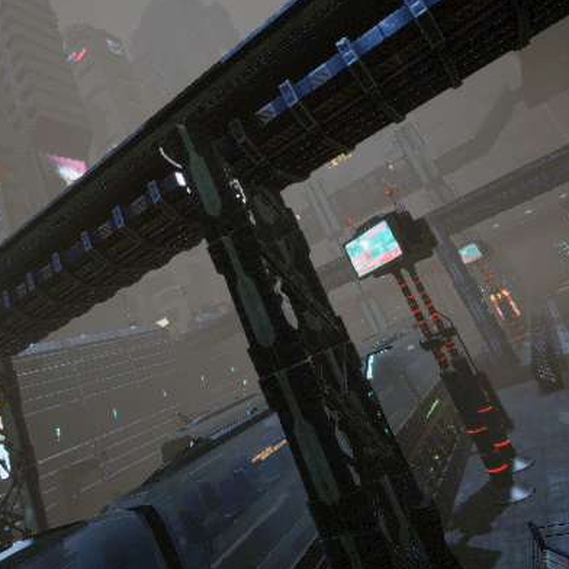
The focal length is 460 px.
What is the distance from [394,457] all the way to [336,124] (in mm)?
7328

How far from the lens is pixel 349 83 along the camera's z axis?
887 cm

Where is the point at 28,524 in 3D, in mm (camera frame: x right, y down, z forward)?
(-9643, 8860, 17436)

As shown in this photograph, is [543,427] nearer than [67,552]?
Yes

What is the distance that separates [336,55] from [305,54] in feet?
1.97

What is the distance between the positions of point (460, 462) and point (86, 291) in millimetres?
15641

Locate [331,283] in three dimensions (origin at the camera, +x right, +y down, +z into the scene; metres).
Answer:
(3.77, -0.34, 41.06)

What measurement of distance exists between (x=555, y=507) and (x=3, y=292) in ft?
55.6

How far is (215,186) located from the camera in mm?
9978

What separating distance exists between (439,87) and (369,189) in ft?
198

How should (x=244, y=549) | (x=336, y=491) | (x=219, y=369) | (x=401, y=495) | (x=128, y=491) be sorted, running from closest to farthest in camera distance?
(x=336, y=491), (x=401, y=495), (x=244, y=549), (x=128, y=491), (x=219, y=369)

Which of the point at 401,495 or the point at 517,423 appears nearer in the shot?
the point at 401,495

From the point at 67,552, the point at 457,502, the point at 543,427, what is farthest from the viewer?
the point at 67,552

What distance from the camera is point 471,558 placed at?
539 inches

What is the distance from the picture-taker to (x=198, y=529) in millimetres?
10108

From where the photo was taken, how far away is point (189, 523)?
33.4 ft

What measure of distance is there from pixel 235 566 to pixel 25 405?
25584 millimetres

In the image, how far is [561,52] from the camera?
155 ft

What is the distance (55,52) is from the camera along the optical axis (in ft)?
202

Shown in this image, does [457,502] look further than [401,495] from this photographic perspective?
Yes

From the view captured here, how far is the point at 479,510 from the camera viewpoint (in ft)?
53.1

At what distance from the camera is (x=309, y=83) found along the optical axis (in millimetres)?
8920

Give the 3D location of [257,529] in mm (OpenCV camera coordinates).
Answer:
(-870, 6599, 13751)
